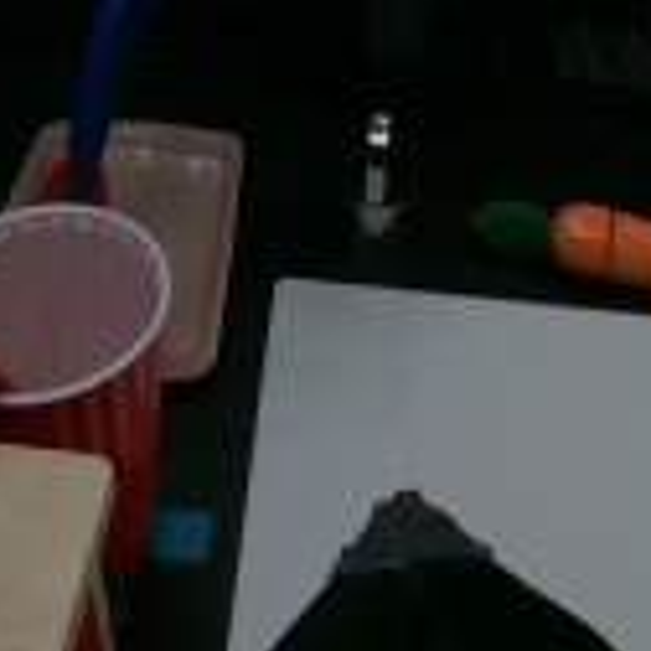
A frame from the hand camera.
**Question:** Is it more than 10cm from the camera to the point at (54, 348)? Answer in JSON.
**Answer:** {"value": true}

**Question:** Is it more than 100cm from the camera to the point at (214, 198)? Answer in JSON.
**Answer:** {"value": false}

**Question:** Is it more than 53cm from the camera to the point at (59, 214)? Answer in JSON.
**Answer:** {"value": false}

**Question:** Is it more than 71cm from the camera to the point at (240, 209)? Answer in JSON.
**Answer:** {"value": false}

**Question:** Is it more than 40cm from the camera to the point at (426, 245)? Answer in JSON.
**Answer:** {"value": true}

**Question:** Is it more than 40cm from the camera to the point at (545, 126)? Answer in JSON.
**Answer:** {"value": true}

